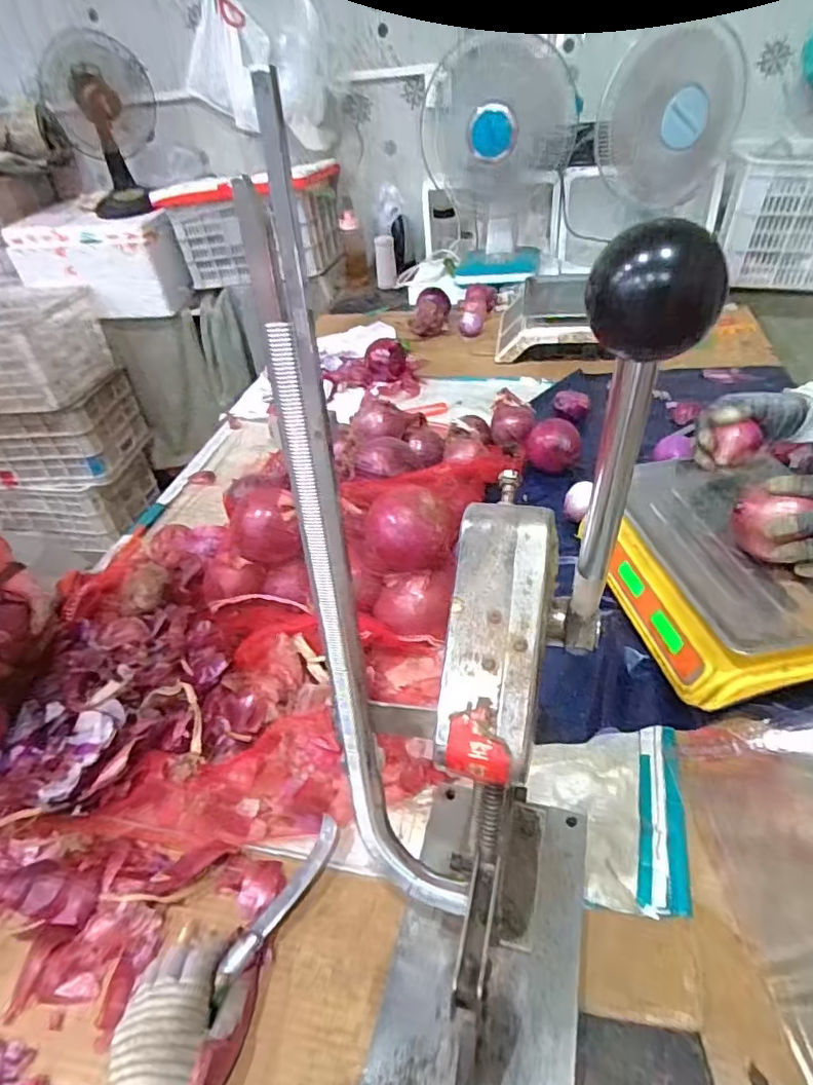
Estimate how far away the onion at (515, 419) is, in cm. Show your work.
Edge pixels: (506, 390), (506, 449)
True size ≈ 10.3 cm
Size in pixels = 449 - 390 = 59 px
Focal length ≈ 580 px
Distance from the camera = focal length × true size / size in pixels = 580 × 10.3 / 59 = 101.3 cm
